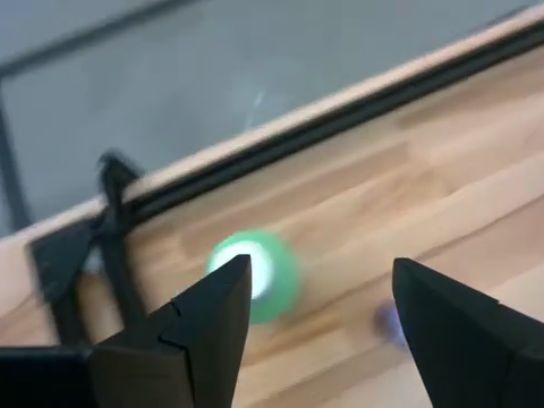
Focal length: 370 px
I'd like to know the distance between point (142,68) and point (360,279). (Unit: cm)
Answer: 135.6 centimeters
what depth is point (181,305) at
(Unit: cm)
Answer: 7.5 centimeters
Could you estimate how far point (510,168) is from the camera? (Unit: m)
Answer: 0.324 meters
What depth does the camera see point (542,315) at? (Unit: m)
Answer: 0.290 meters
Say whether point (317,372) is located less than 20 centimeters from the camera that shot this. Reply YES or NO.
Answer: NO
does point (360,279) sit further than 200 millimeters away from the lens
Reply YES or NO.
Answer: YES
